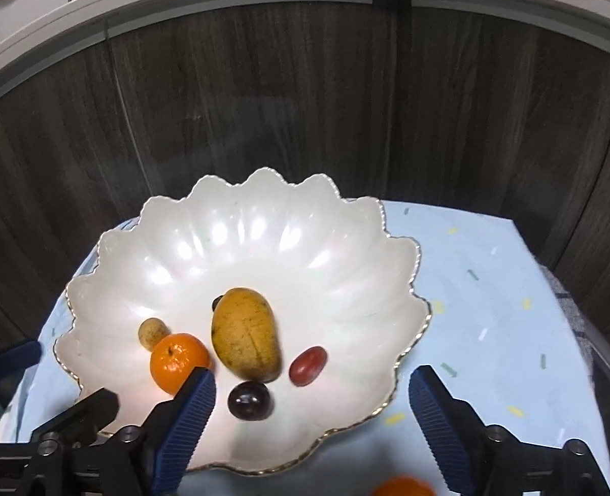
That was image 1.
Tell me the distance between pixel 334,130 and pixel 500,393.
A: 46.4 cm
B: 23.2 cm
A
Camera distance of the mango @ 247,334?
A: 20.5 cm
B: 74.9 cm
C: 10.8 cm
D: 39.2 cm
A
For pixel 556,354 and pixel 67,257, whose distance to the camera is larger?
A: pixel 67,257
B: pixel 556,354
A
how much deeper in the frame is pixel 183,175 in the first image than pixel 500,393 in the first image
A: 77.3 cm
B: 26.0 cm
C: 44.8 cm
B
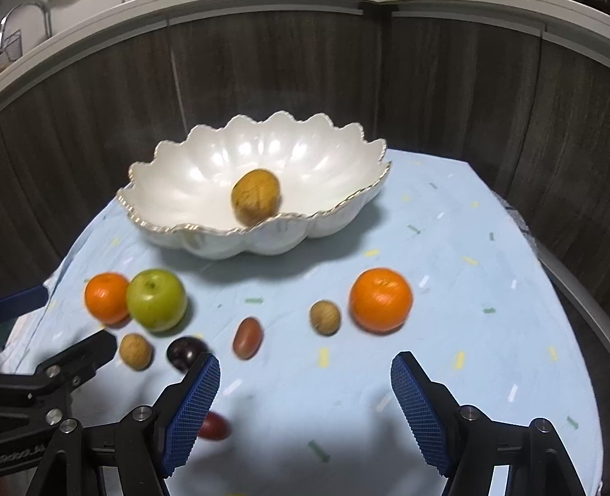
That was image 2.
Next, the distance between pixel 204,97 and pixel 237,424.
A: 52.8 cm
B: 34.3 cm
A
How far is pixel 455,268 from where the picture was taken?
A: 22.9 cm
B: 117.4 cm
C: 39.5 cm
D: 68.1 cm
A
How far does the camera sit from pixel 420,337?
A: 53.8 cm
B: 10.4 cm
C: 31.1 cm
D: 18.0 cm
D
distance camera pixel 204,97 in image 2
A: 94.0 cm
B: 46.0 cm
B
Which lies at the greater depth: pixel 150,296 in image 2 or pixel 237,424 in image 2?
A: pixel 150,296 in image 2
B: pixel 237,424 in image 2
A
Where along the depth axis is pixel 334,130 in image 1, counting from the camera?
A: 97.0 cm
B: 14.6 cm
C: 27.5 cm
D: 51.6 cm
D
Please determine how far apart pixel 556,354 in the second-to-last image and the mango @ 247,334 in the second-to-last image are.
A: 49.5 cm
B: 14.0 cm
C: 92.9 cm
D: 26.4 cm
D
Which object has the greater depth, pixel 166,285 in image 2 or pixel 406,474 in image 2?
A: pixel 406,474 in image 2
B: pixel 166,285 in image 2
B
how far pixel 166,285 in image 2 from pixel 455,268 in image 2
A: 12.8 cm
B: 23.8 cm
B
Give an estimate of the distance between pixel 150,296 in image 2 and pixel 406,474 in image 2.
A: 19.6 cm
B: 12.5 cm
A
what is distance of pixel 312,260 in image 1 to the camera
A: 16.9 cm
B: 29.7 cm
B
